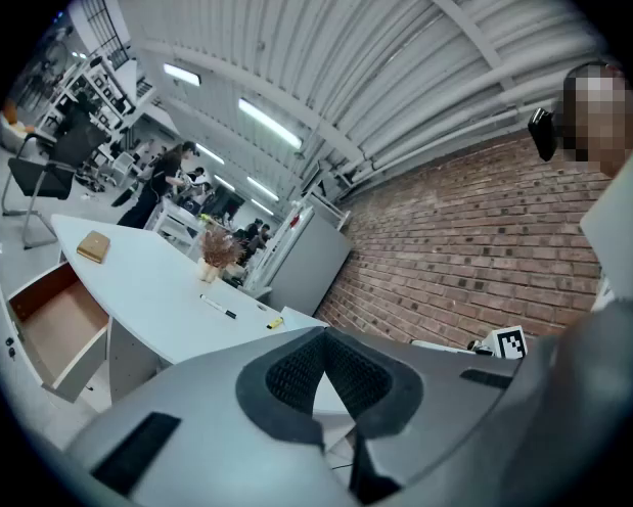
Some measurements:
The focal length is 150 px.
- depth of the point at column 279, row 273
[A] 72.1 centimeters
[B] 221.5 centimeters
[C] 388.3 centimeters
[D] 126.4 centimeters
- D
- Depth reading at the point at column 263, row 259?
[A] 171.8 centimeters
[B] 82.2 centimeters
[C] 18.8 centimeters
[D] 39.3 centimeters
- A
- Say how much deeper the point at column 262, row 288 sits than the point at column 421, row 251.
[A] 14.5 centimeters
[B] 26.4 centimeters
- B
